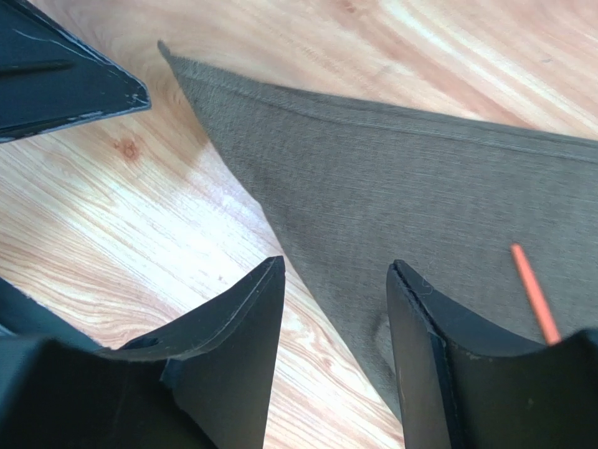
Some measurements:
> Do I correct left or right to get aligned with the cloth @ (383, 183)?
right
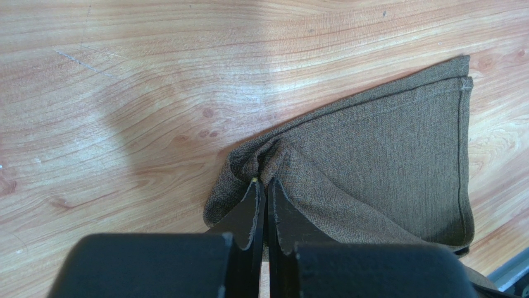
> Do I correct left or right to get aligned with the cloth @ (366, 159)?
right
